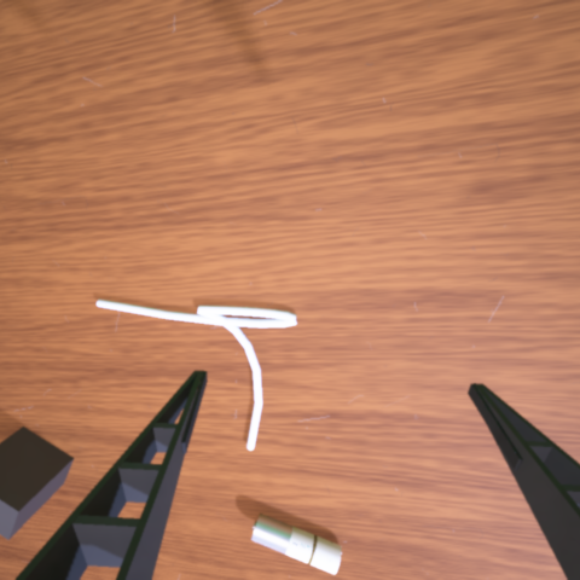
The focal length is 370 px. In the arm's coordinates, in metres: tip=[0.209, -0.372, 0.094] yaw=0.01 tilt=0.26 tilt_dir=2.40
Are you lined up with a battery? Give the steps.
Battery: at (296, 543)
Spot straight below the gripper: (347, 291)
Offset right in the image ≈ -0.018 m
Offset up in the image ≈ -0.190 m
Image right, in the arm's axes = (cos(yaw), sin(yaw)) = (cos(0.01), sin(0.01)) = (1.000, 0.010)
Image up, in the arm's axes = (-sin(yaw), cos(yaw)) = (-0.010, 1.000)
Move = offset right × image right + offset up × image up = -0.018 × (1.000, 0.010) + (-0.190) × (-0.010, 1.000) = (-0.016, -0.190) m
New position = tip + move = (0.209, -0.372) + (-0.016, -0.190) = (0.193, -0.562) m
Length of the move = √((-0.016)² + (-0.190)²) = 0.191 m
Lined up (within 0.02 m)? 0.191 ≥ 0.02, so no
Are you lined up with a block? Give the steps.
Block: at (11, 481)
Spot straight below the gripper: (347, 291)
Offset right in the image ≈ -0.233 m
Offset up in the image ≈ -0.163 m
Image right, in the arm's axes = (cos(yaw), sin(yaw)) = (cos(0.01), sin(0.01)) = (1.000, 0.010)
Image up, in the arm's axes = (-sin(yaw), cos(yaw)) = (-0.010, 1.000)
Move = offset right × image right + offset up × image up = -0.233 × (1.000, 0.010) + (-0.163) × (-0.010, 1.000) = (-0.231, -0.165) m
New position = tip + move = (0.209, -0.372) + (-0.231, -0.165) = (-0.022, -0.537) m
Length of the move = √((-0.231)² + (-0.165)²) = 0.284 m
Lined up (within 0.02 m)? 0.284 ≥ 0.02, so no
